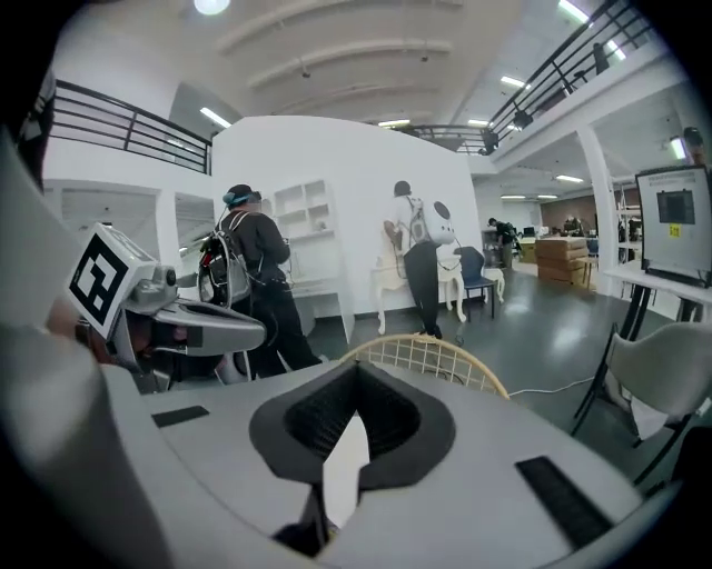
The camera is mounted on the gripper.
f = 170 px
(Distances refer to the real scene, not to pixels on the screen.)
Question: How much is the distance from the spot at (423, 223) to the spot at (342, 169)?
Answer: Just about 1.40 meters.

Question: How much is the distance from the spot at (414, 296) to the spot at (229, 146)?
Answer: Just about 3.69 meters.

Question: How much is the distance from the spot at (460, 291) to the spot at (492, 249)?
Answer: Just about 3.55 meters.

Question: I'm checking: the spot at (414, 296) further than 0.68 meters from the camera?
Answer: yes

